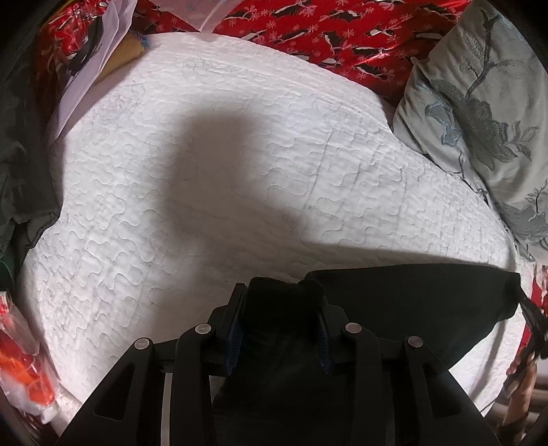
depth at the spot at (285, 78) ... 0.212 m
lens-to-spot at (364, 66) distance ... 0.225 m
proximity winner the spot at (222, 374) vs the spot at (343, 134) ... the spot at (222, 374)
the spot at (274, 228) or the spot at (394, 154) farther away ... the spot at (394, 154)
d(the spot at (274, 228), the spot at (343, 134)) ... 0.130 m
